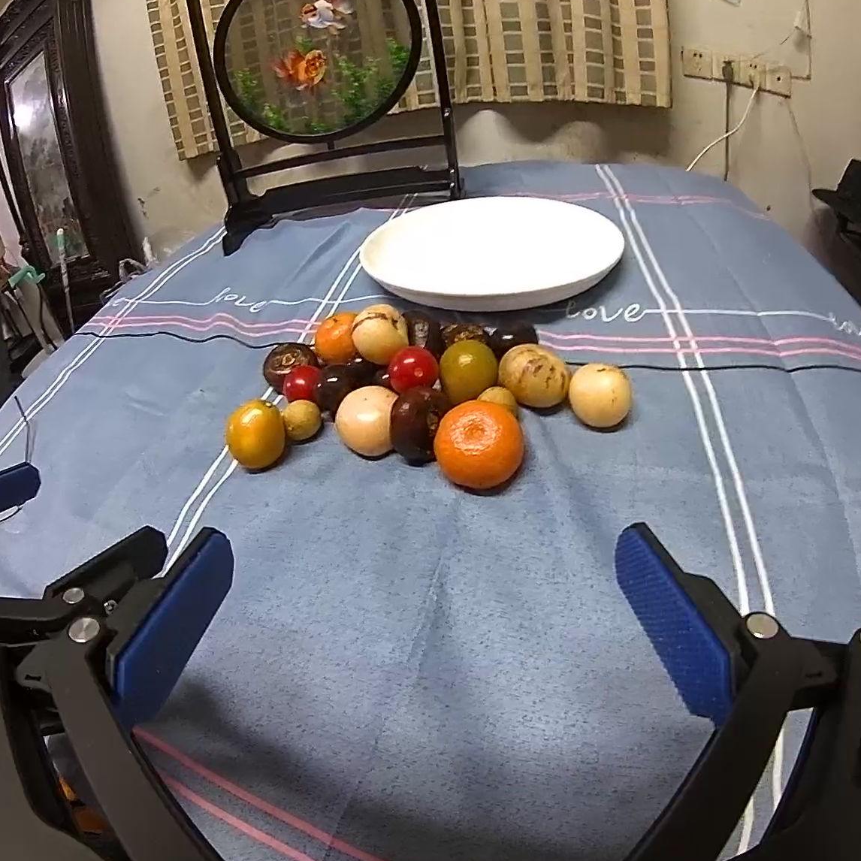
In image terms, the vertical direction the orange near column 479, row 437 must move to reach the white oval plate near column 500, row 251 is up.
versus the orange near column 479, row 437, the white oval plate near column 500, row 251 in camera depth: farther
To get to the spot where the red cherry tomato near column 413, row 366 is, the white oval plate near column 500, row 251 should go, by the camera's axes, 0.085 m to the left, 0.134 m down and 0.191 m back.
the depth move for the large pale round fruit near column 534, row 373 to reach the white oval plate near column 500, row 251, relative to the camera, is farther
